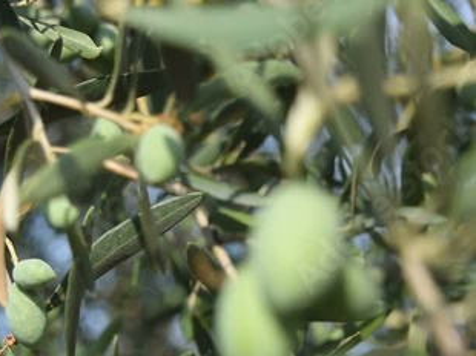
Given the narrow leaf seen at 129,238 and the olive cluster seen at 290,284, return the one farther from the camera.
The narrow leaf.

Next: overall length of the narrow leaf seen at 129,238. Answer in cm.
5.1 centimeters.

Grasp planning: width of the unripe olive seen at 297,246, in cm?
1.6 centimeters.

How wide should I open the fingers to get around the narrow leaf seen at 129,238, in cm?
0.9 centimeters.

